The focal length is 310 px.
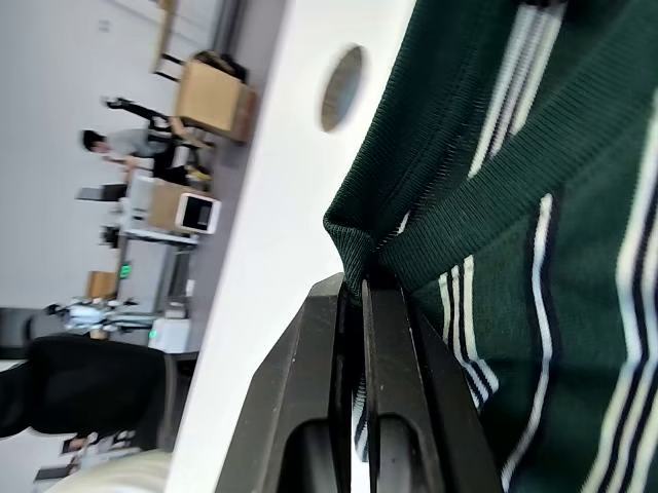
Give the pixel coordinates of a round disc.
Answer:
(338, 88)

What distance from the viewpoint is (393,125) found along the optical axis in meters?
0.087

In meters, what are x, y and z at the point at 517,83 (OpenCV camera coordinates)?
(0.049, -0.050, 0.087)

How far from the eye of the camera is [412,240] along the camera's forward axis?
0.290 feet

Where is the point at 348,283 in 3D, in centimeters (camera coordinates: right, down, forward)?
(0.2, 0.5, 7.9)

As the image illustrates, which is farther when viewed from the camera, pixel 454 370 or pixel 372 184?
pixel 372 184

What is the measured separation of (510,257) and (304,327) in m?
0.055

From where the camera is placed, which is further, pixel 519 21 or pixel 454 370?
pixel 519 21

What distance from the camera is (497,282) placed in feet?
0.265

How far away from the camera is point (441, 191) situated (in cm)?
9.5

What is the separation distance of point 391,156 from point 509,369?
2.54 inches

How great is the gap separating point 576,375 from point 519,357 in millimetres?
11

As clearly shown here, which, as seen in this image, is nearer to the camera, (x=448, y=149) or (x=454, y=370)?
(x=454, y=370)

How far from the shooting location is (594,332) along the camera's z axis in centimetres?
6.7

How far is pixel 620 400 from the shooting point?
65mm

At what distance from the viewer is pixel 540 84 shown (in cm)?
8.3

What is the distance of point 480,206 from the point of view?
0.084 m
